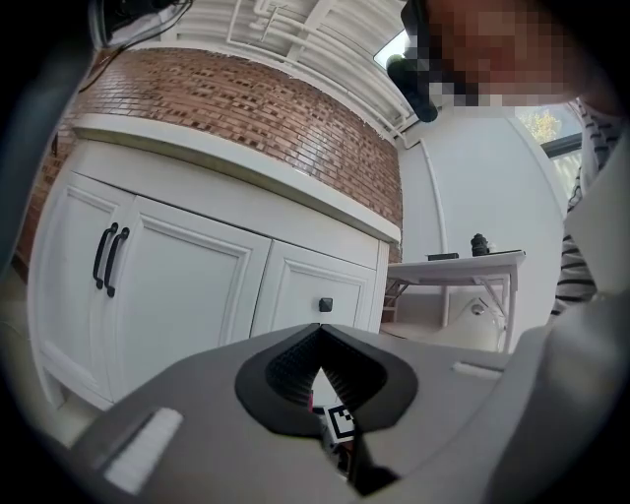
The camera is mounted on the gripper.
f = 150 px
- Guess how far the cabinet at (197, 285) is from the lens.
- 216 mm.
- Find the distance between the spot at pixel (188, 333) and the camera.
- 194 mm.
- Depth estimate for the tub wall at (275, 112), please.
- No tub wall in view.
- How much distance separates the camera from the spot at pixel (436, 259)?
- 656 mm.
